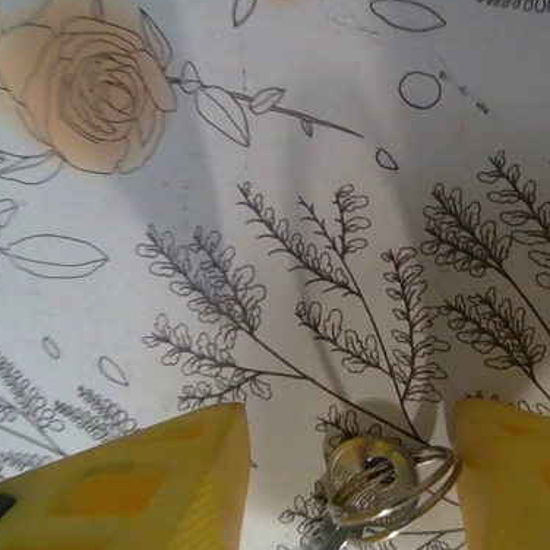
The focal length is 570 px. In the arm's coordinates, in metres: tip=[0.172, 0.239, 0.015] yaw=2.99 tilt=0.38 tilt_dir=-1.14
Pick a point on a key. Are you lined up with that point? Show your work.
Key: pixel (378, 486)
Where the gripper would land: (357, 419)
Gap right in the picture ≈ 0.004 m
Gap up in the picture ≈ -0.011 m
Picture right, in the arm's axes = (cos(yaw), sin(yaw)) = (cos(2.99), sin(2.99)) = (-0.989, 0.151)
Picture up, in the arm's axes = (-sin(yaw), cos(yaw)) = (-0.151, -0.989)
Move = gap right × picture right + gap up × picture up = 0.004 × (-0.989, 0.151) + (-0.011) × (-0.151, -0.989) = (-0.002, 0.011) m
New position = tip + move = (0.172, 0.239) + (-0.002, 0.011) = (0.170, 0.250) m
Distance to move = √((-0.002)² + 0.011²) = 0.011 m
Lined up (within 0.02 m)? 0.011 < 0.02, so yes
